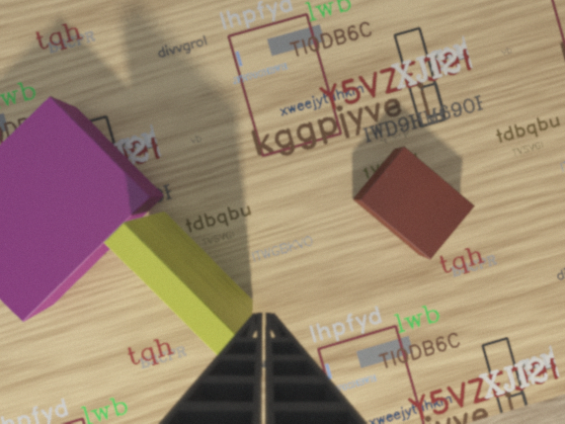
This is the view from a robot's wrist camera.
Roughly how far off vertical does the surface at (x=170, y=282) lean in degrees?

Approx. 90°.

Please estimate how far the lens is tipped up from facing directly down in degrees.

Approx. 6°.

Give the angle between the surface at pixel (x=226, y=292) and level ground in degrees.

Approx. 90°.

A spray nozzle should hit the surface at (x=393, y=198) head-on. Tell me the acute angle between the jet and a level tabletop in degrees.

Approx. 90°.

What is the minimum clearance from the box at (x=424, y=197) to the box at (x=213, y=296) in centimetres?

Approx. 12.4 centimetres.

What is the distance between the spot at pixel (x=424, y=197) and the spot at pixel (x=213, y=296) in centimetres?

Approx. 18.2 centimetres.

